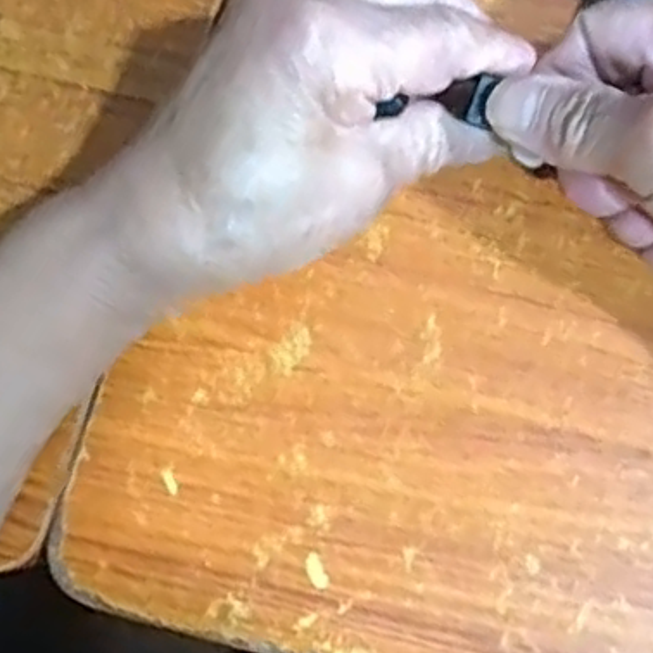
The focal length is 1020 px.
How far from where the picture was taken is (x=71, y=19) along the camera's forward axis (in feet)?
1.17

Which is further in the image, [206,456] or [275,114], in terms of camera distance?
[206,456]

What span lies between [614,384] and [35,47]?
8.94 inches

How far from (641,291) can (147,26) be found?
0.19 metres

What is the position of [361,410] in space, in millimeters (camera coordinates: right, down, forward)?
(12, 26, 324)

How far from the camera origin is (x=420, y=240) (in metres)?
0.33

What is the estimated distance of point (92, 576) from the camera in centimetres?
32.2

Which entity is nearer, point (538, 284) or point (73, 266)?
point (73, 266)

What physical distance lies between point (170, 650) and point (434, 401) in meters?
0.40

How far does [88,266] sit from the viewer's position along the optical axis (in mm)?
276

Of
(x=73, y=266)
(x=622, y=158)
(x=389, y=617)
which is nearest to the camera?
(x=622, y=158)

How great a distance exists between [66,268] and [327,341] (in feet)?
0.29

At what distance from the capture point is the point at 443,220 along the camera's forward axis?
1.083 ft

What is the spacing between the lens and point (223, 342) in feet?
1.08

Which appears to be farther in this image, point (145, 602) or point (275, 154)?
point (145, 602)

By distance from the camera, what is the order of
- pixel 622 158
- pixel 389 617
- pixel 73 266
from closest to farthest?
pixel 622 158 < pixel 73 266 < pixel 389 617

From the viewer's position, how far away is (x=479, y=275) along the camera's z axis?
327 millimetres

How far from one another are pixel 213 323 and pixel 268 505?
0.194ft

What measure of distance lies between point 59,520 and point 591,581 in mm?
162

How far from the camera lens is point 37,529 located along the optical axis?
328 millimetres

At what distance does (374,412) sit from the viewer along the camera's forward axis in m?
0.32

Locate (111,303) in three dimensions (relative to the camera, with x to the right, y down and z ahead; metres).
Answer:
(-0.057, -0.007, 0.282)

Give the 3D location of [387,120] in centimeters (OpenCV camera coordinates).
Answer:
(1.8, -6.0, 28.9)
